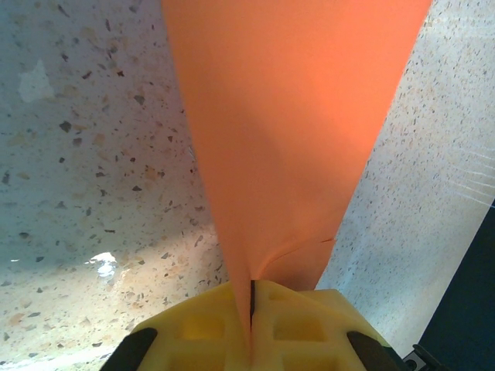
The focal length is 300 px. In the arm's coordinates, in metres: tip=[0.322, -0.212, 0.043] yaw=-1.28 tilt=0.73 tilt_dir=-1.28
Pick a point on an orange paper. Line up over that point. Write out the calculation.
Orange paper: pixel (288, 83)
Going straight down, the gripper lands at: (195, 245)
Gap right in the picture ≈ 0.038 m
Gap up in the picture ≈ 0.057 m
Picture right, in the arm's axes = (cos(yaw), sin(yaw)) = (cos(-1.28), sin(-1.28)) = (0.287, -0.958)
Picture up, in the arm's axes = (-sin(yaw), cos(yaw)) = (0.958, 0.287)
Move = gap right × picture right + gap up × picture up = 0.038 × (0.287, -0.958) + 0.057 × (0.958, 0.287) = (0.066, -0.020) m
Target = tip + move = (0.322, -0.212) + (0.066, -0.020) = (0.388, -0.232) m
Distance to move = √(0.066² + (-0.020)²) = 0.069 m
Lined up to begin with (within 0.02 m)? 0.069 ≥ 0.02, so no
